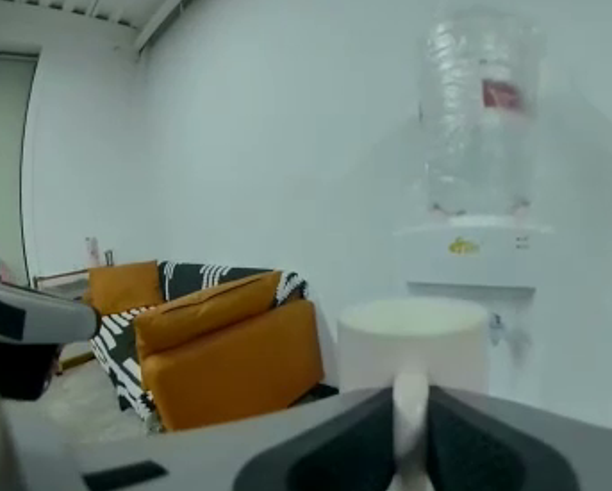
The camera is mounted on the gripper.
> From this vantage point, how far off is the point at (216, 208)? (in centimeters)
163
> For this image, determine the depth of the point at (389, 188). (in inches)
35
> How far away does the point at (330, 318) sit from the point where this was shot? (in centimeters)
114
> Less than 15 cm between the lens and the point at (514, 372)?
No
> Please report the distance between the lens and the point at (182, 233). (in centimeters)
198
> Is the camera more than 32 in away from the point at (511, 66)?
No
